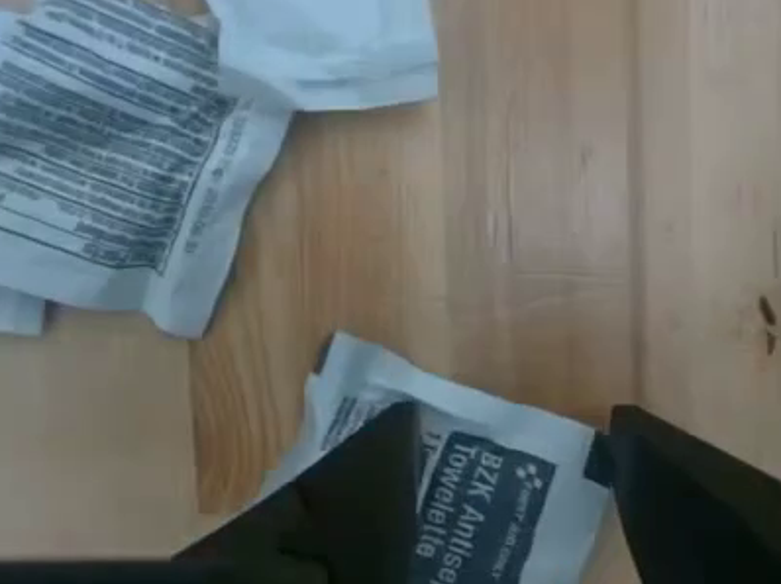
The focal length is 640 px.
1. How far must I translate sideways so my jaws align with the packet at (464, 524)?
9 mm left.
